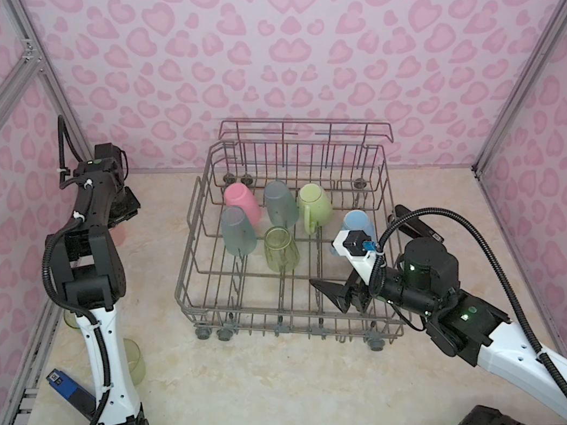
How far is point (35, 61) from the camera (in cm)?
92.7
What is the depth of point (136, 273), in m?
1.016
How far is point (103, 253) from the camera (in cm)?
62.5
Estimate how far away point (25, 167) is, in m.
0.939
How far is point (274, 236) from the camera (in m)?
0.931
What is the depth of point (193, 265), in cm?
92.0
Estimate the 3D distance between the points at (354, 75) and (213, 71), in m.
0.360
